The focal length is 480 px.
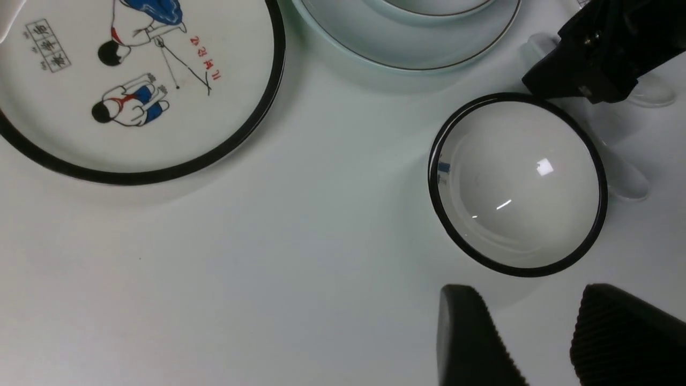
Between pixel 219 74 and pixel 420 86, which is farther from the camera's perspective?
pixel 420 86

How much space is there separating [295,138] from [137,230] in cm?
11.7

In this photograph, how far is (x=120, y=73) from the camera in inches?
12.49

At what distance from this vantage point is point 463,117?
0.299 m

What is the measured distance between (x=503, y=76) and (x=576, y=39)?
82mm

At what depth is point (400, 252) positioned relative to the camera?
32.7 cm

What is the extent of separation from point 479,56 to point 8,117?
0.309 m

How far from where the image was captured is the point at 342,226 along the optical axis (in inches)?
12.77

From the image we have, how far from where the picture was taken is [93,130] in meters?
0.306

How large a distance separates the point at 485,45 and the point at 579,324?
284mm

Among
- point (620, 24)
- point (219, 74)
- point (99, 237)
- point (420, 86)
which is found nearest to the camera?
point (620, 24)

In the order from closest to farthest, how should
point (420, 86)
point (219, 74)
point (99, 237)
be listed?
point (99, 237), point (219, 74), point (420, 86)

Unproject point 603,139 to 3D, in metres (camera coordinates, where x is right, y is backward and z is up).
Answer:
(0.197, -0.371, 0.046)

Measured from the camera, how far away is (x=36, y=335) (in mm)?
283

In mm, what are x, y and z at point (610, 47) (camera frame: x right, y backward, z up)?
(151, -275, 86)

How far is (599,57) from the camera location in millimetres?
278

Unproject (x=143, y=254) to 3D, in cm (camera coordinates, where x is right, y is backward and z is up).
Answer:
(-12.4, -30.2, -3.4)

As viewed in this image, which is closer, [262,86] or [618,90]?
[618,90]

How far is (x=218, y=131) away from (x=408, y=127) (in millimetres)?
132

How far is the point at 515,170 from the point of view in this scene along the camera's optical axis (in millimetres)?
332

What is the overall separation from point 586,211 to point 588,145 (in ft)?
0.138

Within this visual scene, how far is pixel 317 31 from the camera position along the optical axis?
0.329m

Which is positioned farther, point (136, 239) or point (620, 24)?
point (136, 239)
